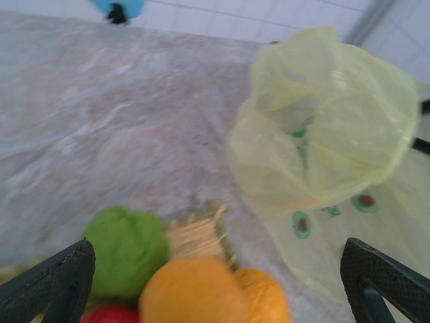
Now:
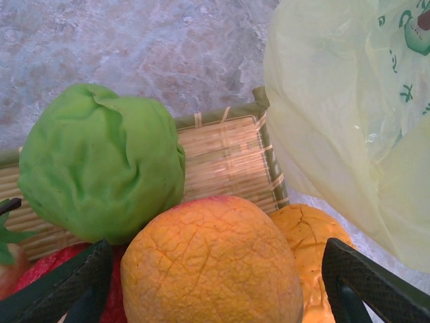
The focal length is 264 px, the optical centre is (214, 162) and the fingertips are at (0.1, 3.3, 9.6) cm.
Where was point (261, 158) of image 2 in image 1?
[218, 245]
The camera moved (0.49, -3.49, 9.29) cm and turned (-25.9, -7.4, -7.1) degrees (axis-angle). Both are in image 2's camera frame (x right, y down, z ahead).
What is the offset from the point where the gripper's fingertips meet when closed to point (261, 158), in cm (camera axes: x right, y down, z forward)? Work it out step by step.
In image 1: (218, 245)
Lens distortion: small
With the camera's turn undone = (218, 245) rotated by (25.9, 7.4, 7.1) degrees = (249, 125)
Shift in y = 125 - 158 = -33 px
Pixels from centre = 125 - 162 = -37 px
Depth = (focal length × move down - pixels from centre × move ahead) / shift = (264 × (-3.49) - (-37) × 9.29) / (-33) = (-921.36 - (-343.73)) / (-33) = -577.63 / (-33) = 17.5 cm
Right of the camera = (x - centre x) × depth / focal length = (261 - 214) × 17.5 / 264 = 3.1 cm
Down from the camera = (y - centre y) × depth / focal length = (158 - 162) × 17.5 / 264 = -0.3 cm
From the fingertips = (right, down, depth) - fingertips = (3.1, -0.3, 17.5) - (0.1, 3.3, 9.6) = (3.0, -3.6, 7.9) cm
Between the fingers? no
